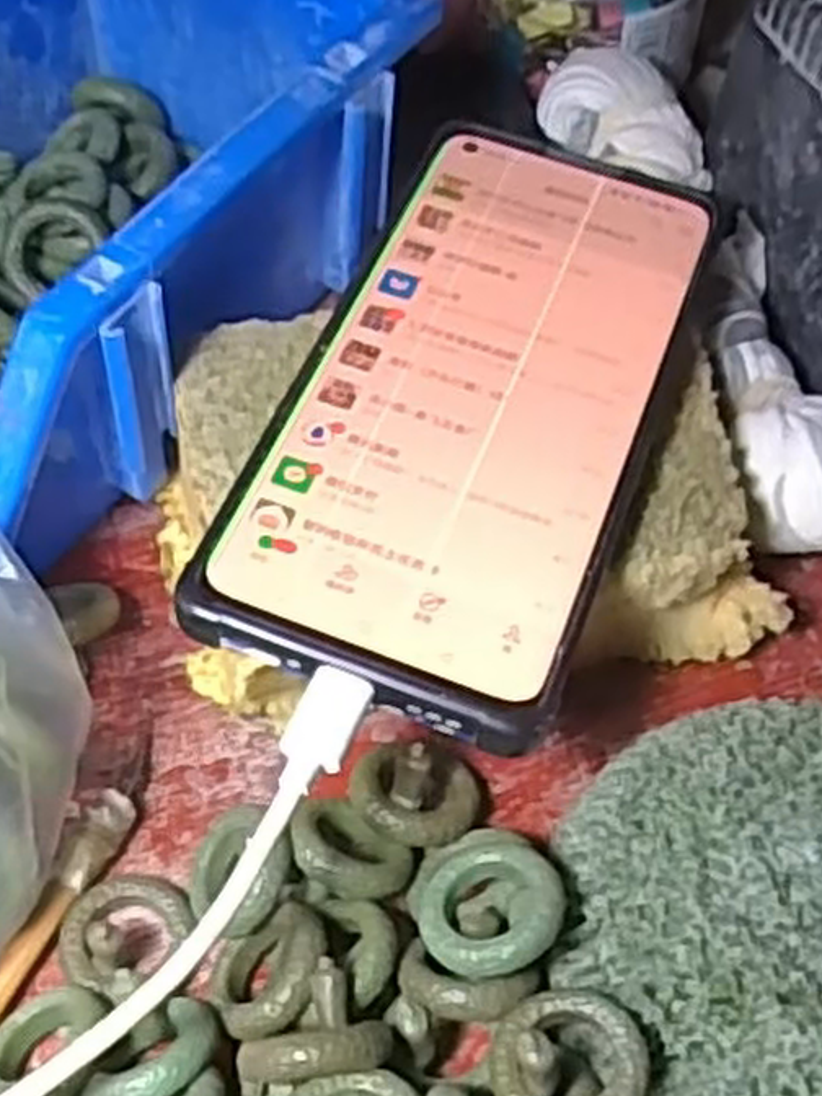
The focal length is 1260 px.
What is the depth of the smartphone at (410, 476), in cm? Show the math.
Edges: (595, 160), (374, 702)
True size parallel to the image plane ≈ 12.7 cm
Size in the image = √((595 − 374)² + (702 − 160)²) = 585 px
Distance = focal length × true size / size in the image = 1260 × 12.7 / 585 = 27.4 cm
